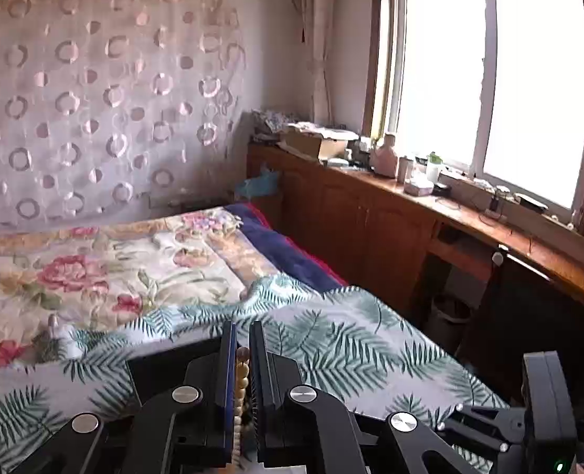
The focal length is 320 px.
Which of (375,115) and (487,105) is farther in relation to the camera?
(375,115)

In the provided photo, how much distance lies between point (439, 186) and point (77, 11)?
2.25 meters

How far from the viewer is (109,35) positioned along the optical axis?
1.41m

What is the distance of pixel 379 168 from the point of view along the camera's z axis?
5.758 feet

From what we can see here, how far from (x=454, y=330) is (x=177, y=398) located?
5.623 ft

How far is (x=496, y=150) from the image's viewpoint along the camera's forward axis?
147.0cm

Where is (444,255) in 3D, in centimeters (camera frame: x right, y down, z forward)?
(67.1, 7.1, 130.3)

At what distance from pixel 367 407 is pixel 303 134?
68.47 inches

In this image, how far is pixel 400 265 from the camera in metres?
1.50

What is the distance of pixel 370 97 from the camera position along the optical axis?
6.285 ft

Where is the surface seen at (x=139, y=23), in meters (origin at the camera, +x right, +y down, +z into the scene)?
(-0.863, -1.323, 1.485)

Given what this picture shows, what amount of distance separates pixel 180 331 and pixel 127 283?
33.1 cm

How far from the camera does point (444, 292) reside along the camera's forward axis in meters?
1.69

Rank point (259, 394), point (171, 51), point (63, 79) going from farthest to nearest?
point (171, 51) > point (63, 79) > point (259, 394)

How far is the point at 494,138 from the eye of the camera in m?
1.46

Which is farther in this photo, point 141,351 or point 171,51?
point 171,51

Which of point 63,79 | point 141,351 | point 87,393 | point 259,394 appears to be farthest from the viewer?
point 63,79

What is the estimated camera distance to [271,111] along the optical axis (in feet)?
7.35

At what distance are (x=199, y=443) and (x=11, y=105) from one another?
2.07 metres

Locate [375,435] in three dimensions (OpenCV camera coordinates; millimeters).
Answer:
(24, 51, 71)

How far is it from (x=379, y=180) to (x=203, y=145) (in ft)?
3.88

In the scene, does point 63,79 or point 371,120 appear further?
point 371,120

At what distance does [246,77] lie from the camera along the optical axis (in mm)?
2080
